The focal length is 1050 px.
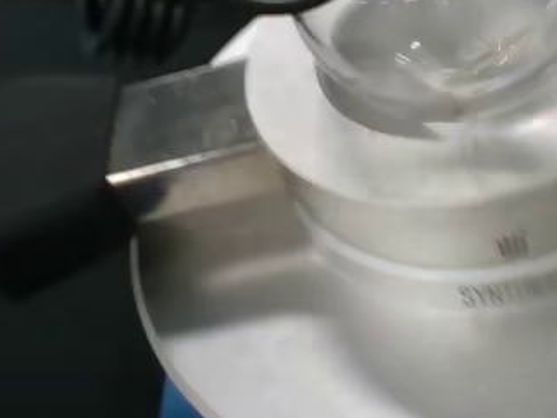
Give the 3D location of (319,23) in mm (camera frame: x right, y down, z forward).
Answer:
(7, -31, 173)

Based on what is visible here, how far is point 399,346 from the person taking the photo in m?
0.169

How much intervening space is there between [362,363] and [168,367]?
1.39 inches

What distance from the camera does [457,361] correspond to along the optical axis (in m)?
0.164

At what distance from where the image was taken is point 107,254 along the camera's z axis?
192 millimetres

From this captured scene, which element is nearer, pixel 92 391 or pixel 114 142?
pixel 114 142

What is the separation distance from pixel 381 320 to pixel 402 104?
36 millimetres

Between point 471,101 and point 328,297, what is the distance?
44 millimetres

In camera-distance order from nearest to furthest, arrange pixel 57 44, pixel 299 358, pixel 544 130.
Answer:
pixel 544 130
pixel 299 358
pixel 57 44

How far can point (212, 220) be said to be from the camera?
195mm

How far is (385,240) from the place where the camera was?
0.538 ft

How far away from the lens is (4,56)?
40.7 centimetres

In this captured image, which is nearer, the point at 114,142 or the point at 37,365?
the point at 114,142

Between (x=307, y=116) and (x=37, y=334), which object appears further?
(x=37, y=334)

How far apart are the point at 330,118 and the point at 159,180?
1.32 inches

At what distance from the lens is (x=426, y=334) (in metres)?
0.168

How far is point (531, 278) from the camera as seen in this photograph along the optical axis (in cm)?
16.2

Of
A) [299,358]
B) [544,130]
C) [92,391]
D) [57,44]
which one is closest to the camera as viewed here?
[544,130]

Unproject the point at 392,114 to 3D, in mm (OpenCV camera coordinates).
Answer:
(18, -15, 164)

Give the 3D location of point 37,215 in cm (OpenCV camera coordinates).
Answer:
(-4.1, 0.1, 18.0)

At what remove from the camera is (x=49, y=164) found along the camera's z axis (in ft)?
0.613

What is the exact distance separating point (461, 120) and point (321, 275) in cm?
4.1

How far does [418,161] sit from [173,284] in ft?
0.192
